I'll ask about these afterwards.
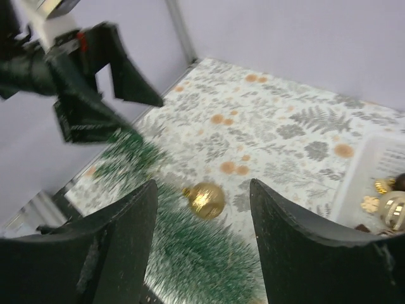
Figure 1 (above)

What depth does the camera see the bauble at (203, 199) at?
23.6 centimetres
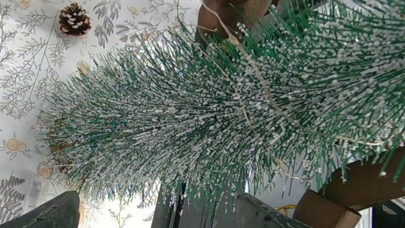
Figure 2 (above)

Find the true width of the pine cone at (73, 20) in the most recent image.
3.8 centimetres
